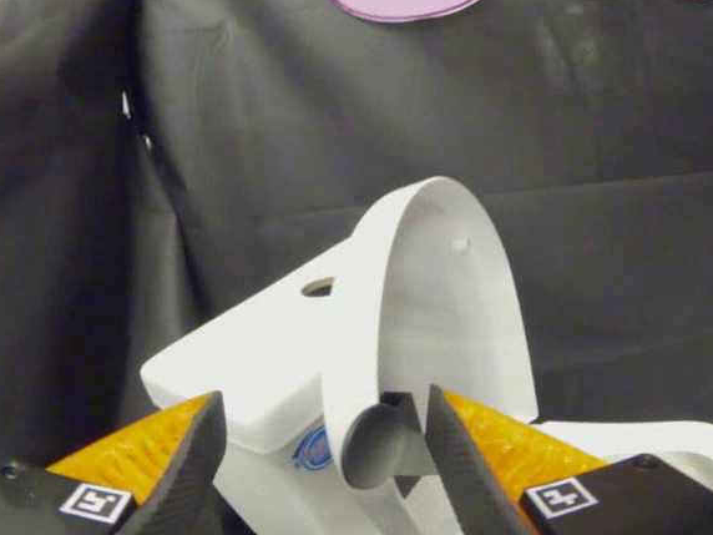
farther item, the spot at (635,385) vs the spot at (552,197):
the spot at (635,385)
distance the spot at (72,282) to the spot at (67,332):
3 inches
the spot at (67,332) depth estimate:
16 inches
